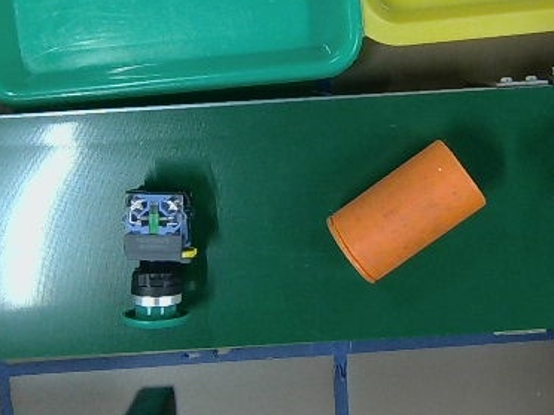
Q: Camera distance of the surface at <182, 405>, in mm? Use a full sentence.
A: The surface at <182, 405> is at a depth of 526 mm.
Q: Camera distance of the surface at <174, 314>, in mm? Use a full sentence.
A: The surface at <174, 314> is at a depth of 438 mm.
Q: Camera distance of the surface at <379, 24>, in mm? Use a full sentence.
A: The surface at <379, 24> is at a depth of 430 mm.
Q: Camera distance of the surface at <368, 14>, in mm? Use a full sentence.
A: The surface at <368, 14> is at a depth of 429 mm.
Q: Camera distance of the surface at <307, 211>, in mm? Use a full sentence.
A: The surface at <307, 211> is at a depth of 425 mm.
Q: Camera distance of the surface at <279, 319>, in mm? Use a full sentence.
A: The surface at <279, 319> is at a depth of 440 mm.
